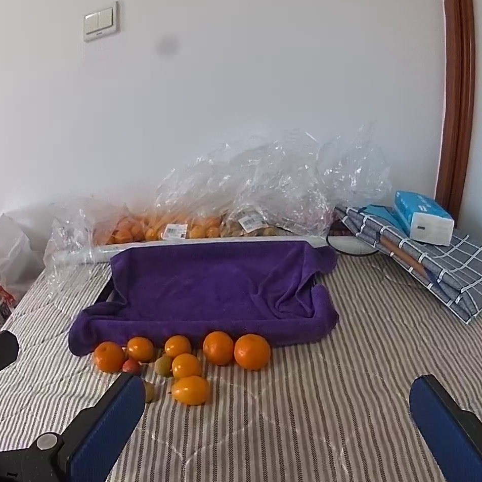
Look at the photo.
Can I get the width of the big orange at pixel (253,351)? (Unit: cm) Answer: 4.2 cm.
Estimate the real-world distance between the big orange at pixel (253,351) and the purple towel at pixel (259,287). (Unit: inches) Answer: 5.7 in.
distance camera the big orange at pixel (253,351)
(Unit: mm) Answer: 343 mm.
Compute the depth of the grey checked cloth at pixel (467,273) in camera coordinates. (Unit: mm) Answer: 469 mm.
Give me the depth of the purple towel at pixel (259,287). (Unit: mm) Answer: 470 mm.
